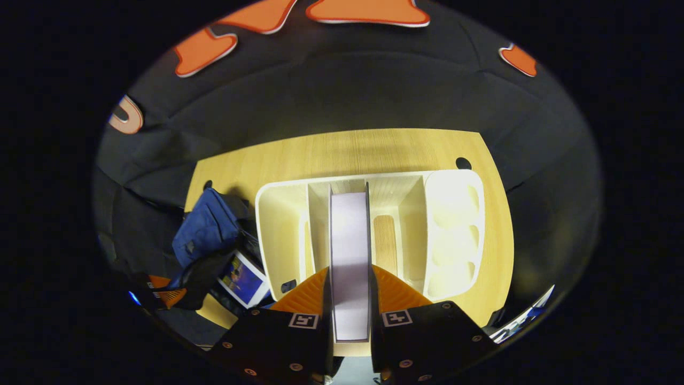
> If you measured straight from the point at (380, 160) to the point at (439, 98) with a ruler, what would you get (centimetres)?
My estimate is 24.9 cm.
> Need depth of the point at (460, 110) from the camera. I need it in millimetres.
It's 325 mm away.
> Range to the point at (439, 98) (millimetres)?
I'd say 290 mm.
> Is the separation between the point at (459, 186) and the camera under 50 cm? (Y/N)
Y
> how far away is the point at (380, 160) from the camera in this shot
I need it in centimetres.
Maybe 44.2 cm.
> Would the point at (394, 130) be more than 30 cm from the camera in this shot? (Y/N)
Y
